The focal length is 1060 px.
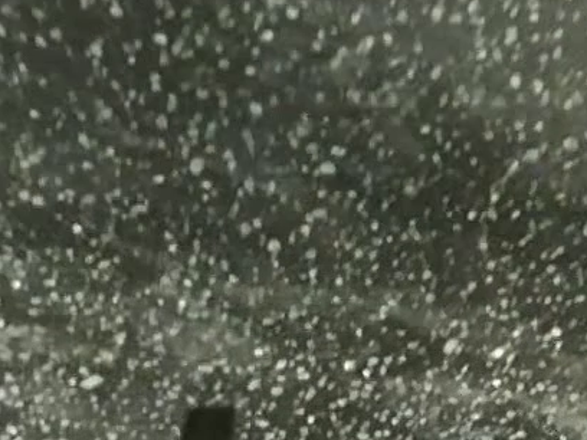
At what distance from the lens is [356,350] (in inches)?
9.95

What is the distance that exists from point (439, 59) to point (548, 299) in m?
0.07

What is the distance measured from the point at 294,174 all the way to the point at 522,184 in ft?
0.17

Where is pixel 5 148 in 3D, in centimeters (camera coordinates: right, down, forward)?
(-5.9, -1.4, 22.2)

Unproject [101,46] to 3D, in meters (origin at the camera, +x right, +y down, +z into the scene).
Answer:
(-0.037, -0.034, 0.211)

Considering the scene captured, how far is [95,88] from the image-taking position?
0.707 ft

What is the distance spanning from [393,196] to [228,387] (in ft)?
0.21

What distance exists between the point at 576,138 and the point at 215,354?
0.10 m

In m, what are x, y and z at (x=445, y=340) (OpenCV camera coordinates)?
(0.037, 0.029, 0.252)

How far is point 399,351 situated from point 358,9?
0.09 metres

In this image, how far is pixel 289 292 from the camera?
243mm

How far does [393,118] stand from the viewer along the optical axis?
22.1 centimetres

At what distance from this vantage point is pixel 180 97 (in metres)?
0.22

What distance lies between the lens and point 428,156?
226 mm

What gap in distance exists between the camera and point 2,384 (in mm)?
254

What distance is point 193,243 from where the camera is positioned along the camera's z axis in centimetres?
23.5

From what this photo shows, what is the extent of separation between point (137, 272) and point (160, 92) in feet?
0.15

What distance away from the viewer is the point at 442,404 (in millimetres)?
263
